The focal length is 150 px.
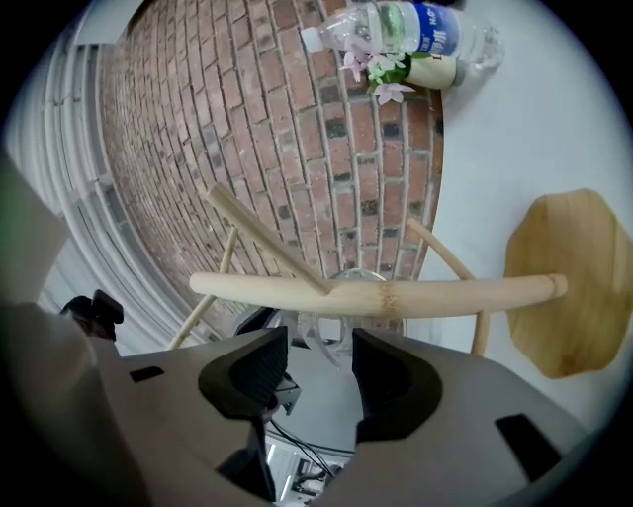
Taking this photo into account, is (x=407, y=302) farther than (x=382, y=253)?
No

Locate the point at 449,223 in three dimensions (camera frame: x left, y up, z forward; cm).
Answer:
(-28.5, 6.6, 25.9)

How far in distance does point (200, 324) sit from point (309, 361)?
154.7 centimetres

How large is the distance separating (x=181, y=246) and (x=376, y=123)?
3.177 feet

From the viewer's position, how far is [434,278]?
0.336m

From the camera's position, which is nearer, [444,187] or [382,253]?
[444,187]

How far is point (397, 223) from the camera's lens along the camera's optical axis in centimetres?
35.9

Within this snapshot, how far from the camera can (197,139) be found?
0.321m

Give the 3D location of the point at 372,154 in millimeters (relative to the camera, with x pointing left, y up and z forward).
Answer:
(-121, 218, 285)

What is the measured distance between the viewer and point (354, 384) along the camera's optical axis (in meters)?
0.589

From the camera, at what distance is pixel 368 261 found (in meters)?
0.448

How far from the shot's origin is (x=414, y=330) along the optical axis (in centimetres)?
42.7

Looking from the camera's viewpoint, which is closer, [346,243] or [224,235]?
[346,243]

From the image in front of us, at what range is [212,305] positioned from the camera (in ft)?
3.180

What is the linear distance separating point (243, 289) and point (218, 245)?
0.580 m

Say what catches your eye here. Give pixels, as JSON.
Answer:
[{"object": "clear cup", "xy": [328, 332]}, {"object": "water bottle", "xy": [415, 31]}]

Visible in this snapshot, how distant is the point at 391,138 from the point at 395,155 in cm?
4.0

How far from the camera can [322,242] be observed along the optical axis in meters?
0.445
